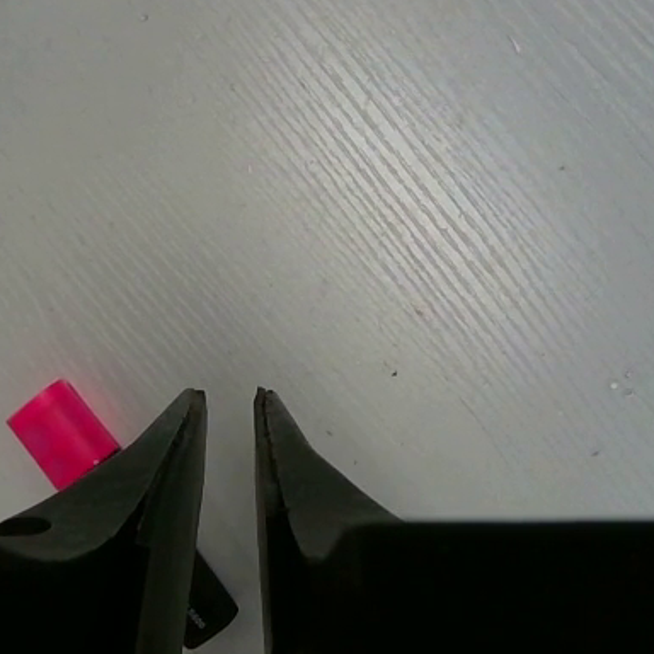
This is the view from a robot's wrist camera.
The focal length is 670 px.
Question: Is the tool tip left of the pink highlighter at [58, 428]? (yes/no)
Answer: No

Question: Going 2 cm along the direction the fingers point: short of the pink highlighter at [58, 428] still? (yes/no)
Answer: Yes

